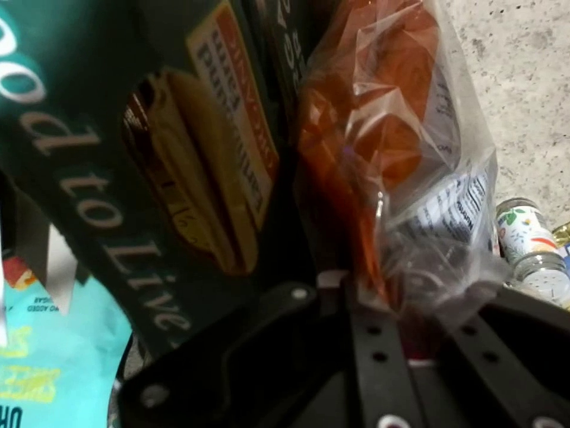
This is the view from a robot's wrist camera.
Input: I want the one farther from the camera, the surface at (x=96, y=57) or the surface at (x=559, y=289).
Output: I'd go with the surface at (x=559, y=289).
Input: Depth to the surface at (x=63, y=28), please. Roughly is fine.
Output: Its depth is about 4 in.
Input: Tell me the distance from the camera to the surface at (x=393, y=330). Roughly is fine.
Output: 4 in.
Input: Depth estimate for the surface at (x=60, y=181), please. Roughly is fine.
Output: Maybe 5 in.
